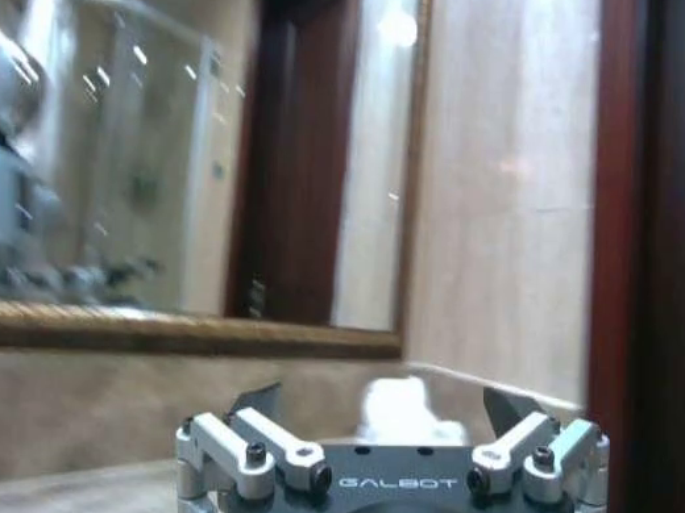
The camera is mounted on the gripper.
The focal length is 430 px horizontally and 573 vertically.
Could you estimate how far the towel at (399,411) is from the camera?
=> 67.2 cm
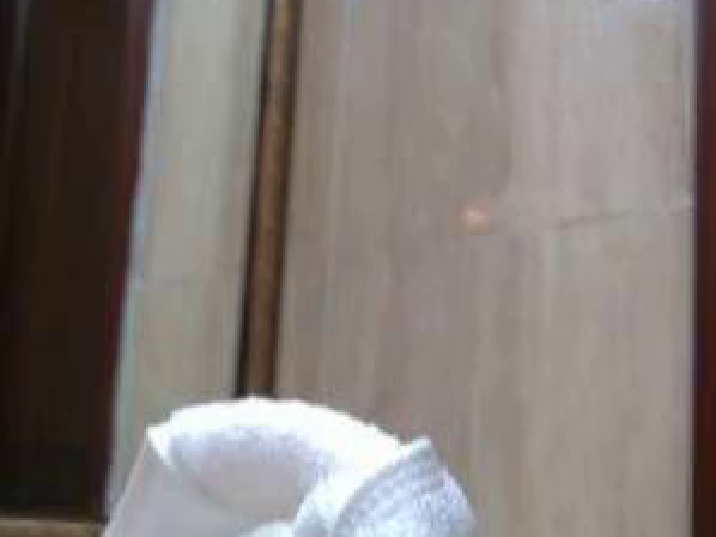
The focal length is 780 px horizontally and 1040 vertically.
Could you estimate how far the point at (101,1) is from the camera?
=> 127.8 cm
